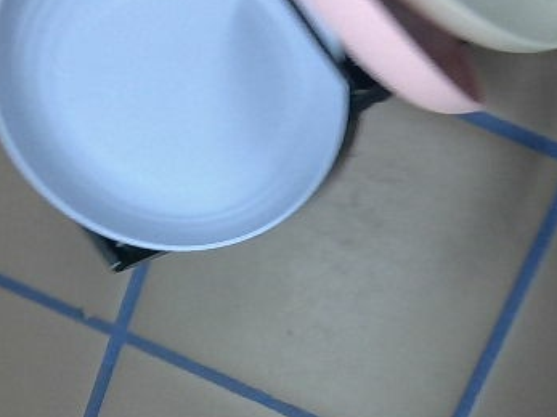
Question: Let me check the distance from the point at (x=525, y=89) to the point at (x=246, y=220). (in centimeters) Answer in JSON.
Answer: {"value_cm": 18.3}

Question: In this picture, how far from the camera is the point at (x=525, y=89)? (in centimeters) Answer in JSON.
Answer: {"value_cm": 43.2}

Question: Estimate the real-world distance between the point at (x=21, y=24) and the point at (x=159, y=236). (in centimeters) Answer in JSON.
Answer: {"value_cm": 14.7}

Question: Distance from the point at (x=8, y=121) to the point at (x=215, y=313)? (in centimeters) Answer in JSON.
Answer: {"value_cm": 17.0}

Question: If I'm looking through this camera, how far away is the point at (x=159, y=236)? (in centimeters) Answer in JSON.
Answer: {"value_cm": 46.5}

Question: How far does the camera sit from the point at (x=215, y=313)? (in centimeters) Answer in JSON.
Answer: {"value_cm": 49.7}

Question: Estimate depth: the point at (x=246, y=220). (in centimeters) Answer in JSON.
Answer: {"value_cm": 45.6}

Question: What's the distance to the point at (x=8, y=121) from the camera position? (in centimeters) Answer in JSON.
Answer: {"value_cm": 46.8}

